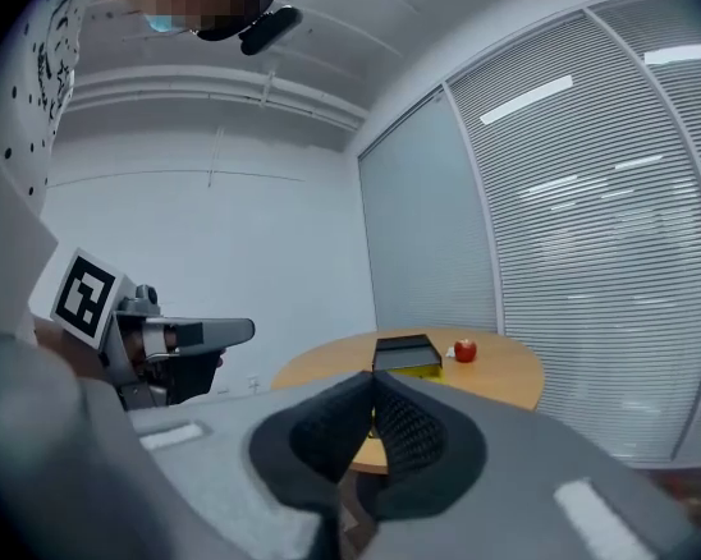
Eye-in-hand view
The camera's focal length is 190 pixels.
Input: Judge whether the black container at column 406, row 356 lies more than 0.8 metres away from the camera. (Y/N)
Output: N
Input: Judge whether the red apple at column 463, row 350 lies more than 1 metre away from the camera. (Y/N)
Output: N
Input: Judge whether the spot at column 270, row 154 lies more than 3 metres away from the camera. (Y/N)
Output: N
Input: Judge whether the spot at column 456, row 138 lies more than 0.54 metres away from the camera. (Y/N)
Output: Y
Input: Judge whether the spot at column 241, row 125 lies more than 4 metres away from the camera. (Y/N)
Output: N
Input: Judge whether the spot at column 369, row 324 lies more than 1 metre away from the camera. (Y/N)
Output: Y
Input: Could you check which is nearer to the camera, the spot at column 298, row 133 or the spot at column 466, row 335?
Output: The spot at column 466, row 335
Input: Depth of the spot at column 340, row 384 from the viewer?
Output: 0.092 metres
